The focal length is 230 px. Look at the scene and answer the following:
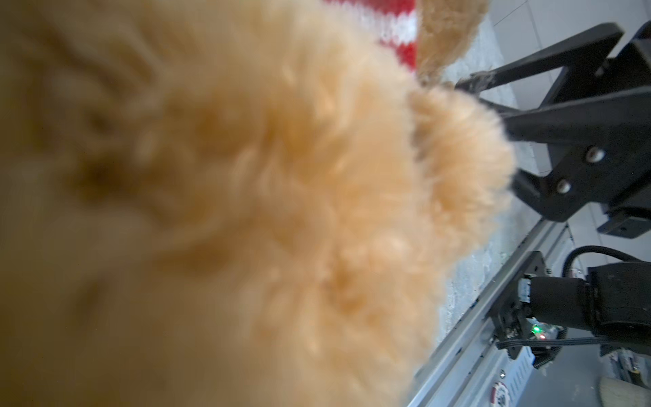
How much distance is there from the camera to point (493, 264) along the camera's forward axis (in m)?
0.343

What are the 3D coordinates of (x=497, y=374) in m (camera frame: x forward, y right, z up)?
(0.295, 0.240, -0.191)

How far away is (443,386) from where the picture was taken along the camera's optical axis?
249 millimetres

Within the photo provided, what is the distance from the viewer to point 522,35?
500 mm

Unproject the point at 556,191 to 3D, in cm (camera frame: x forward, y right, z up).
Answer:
(13.1, 14.0, 1.4)

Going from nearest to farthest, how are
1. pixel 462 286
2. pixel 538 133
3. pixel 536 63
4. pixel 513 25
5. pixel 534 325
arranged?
pixel 538 133 < pixel 536 63 < pixel 462 286 < pixel 534 325 < pixel 513 25

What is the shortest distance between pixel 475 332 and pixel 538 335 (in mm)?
152

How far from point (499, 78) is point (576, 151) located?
61mm

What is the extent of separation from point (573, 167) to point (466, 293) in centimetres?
22.1

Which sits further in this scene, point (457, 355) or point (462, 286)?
point (462, 286)

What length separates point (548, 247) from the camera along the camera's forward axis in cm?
44.1

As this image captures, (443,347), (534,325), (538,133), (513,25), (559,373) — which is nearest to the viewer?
(538,133)

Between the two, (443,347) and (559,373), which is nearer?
(443,347)

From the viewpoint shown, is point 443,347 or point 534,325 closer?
point 443,347

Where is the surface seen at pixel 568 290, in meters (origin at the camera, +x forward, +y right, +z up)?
(0.306, 0.344, -0.092)

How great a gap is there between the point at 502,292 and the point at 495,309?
0.109 feet

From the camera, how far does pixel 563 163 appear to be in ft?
0.412

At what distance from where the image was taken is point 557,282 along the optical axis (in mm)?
320

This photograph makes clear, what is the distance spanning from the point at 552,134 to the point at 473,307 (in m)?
0.262

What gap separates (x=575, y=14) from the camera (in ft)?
1.443

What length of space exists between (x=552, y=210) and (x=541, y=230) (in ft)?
1.415

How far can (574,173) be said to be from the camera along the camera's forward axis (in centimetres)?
12.3

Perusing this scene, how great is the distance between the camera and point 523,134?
4.63 inches
